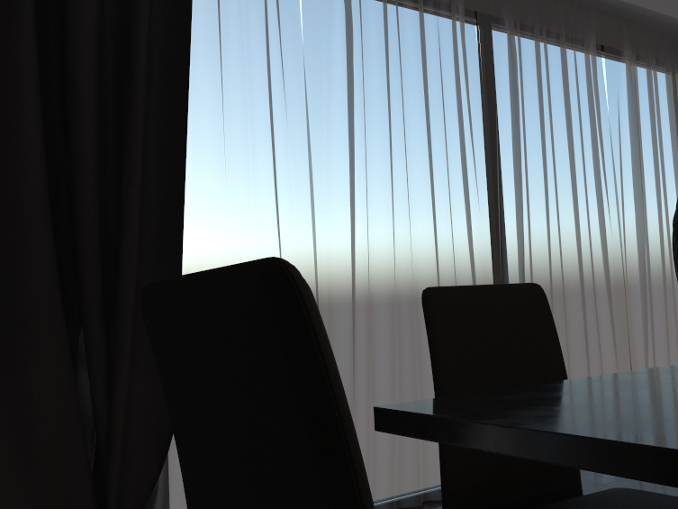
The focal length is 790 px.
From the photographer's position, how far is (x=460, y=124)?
3.96 meters

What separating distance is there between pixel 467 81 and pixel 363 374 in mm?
1604

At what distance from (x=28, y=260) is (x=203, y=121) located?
3.04 ft

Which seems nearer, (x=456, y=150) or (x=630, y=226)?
(x=456, y=150)

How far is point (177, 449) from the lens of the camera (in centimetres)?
87

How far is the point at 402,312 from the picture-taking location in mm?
3720

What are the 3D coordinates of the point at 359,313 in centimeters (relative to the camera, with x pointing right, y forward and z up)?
(10, 358, -27)

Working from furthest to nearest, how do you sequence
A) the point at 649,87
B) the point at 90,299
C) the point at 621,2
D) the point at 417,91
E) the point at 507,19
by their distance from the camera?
the point at 649,87, the point at 621,2, the point at 507,19, the point at 417,91, the point at 90,299

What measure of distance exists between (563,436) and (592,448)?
0.05 metres

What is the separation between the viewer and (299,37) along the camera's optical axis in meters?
3.51

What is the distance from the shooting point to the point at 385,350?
3619 millimetres

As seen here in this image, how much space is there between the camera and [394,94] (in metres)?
3.81

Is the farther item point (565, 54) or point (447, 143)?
point (565, 54)

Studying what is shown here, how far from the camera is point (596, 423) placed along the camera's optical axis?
984 mm

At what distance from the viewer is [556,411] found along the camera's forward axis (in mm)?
1120

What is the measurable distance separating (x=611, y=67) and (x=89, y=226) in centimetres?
342

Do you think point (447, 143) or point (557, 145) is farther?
point (557, 145)

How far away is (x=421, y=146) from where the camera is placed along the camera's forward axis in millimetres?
3832

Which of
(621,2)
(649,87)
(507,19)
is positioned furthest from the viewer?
(649,87)

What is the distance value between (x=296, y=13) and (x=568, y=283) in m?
2.13

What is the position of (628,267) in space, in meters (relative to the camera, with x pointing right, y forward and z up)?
(1.79, 4.76, -0.08)

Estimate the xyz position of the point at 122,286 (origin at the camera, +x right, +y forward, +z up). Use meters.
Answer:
(-0.73, 2.80, -0.11)

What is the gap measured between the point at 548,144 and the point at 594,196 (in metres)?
0.46
